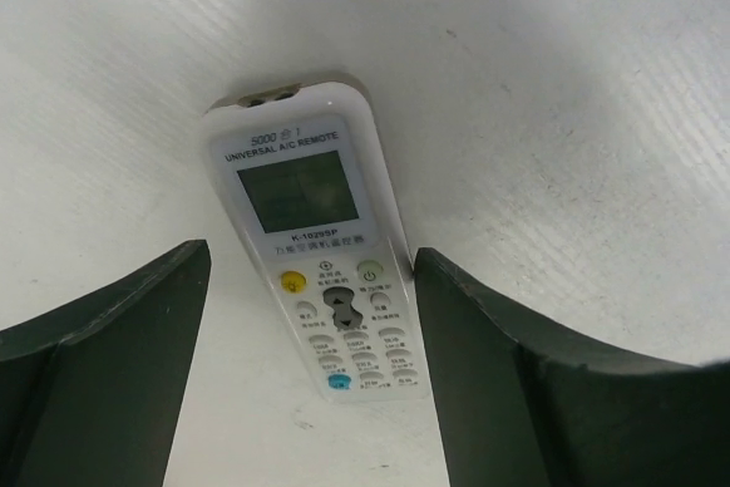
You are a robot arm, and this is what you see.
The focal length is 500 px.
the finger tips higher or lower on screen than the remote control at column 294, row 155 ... lower
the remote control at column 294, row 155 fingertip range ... 3 cm
